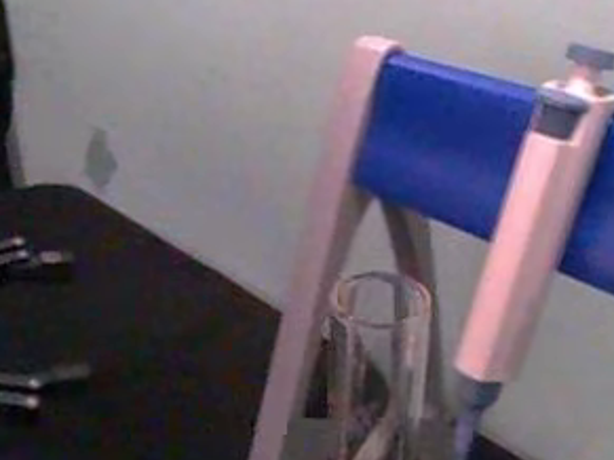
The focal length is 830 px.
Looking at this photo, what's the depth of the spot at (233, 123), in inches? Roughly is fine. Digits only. 27
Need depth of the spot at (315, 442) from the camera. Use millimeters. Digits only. 148
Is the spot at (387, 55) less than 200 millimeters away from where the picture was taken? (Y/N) N.
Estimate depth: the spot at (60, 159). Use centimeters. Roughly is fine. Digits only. 95
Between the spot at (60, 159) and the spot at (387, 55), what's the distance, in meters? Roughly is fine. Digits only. 0.63
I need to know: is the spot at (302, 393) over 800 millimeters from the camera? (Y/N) N.
